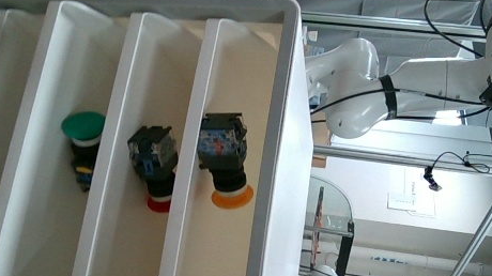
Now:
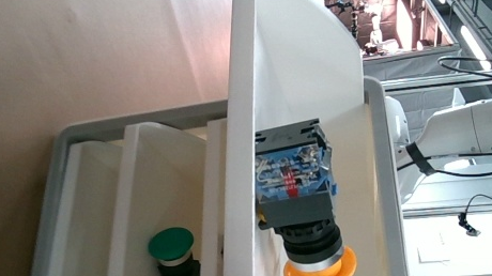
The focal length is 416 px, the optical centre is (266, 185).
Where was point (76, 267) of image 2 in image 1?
out of view
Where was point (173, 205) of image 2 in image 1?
[97, 91]
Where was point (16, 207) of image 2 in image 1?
out of view
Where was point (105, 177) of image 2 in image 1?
[30, 49]
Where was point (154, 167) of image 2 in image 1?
[79, 49]
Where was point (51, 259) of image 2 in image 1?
out of view
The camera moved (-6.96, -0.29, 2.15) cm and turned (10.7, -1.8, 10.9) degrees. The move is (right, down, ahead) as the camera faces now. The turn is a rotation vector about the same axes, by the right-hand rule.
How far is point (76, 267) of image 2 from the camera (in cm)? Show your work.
In image 1: out of view, so can't triangulate
Estimated depth ~ 33.1 cm
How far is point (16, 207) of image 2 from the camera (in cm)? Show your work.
In image 1: out of view, so can't triangulate
Estimated depth ~ 31.7 cm
